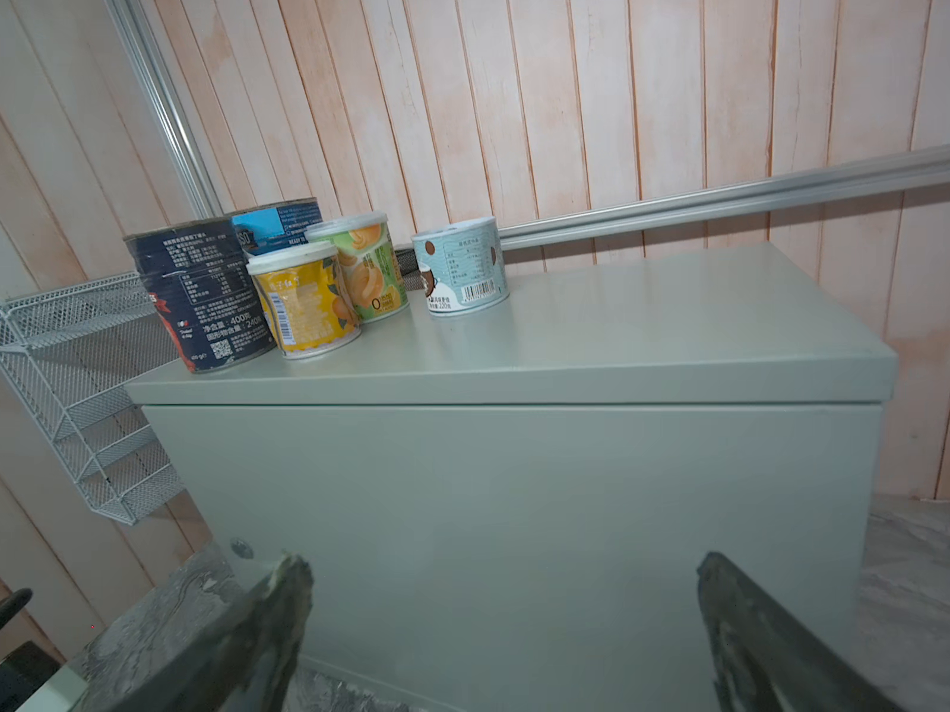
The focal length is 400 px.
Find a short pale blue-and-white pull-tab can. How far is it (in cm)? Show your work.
Position in the image: (461, 269)
Endpoints: (421, 277), (503, 258)
Size in the image = √((503 - 421)² + (277 - 258)²) = 84 px
Actual size ≈ 6.9 cm
Distance = focal length · actual size / size in the image = 400 · 6.9 / 84 = 32.9 cm
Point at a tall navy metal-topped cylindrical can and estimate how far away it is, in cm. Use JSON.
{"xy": [202, 289], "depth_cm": 30.9}
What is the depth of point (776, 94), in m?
0.42
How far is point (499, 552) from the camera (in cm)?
26.8
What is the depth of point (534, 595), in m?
0.27
